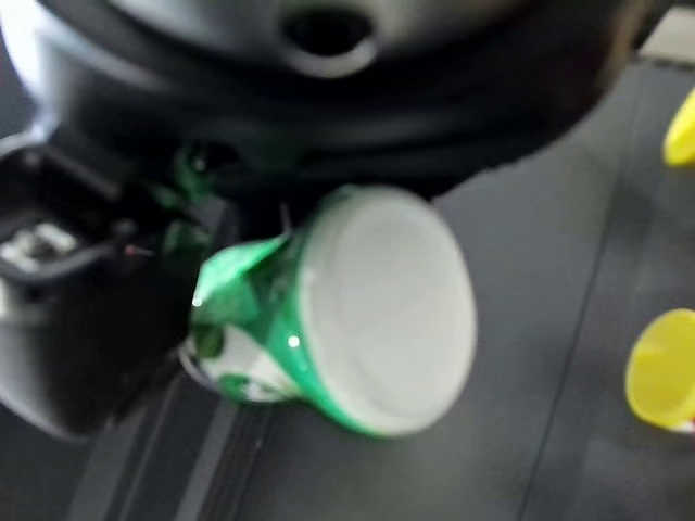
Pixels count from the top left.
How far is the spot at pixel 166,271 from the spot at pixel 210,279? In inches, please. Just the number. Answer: 0.7
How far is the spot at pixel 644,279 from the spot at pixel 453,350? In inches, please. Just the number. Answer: 12.5
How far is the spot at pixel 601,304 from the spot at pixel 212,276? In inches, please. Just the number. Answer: 13.1
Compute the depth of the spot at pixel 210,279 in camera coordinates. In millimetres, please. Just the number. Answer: 86
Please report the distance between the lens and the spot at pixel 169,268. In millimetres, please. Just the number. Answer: 70
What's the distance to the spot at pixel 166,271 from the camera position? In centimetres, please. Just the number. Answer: 6.9
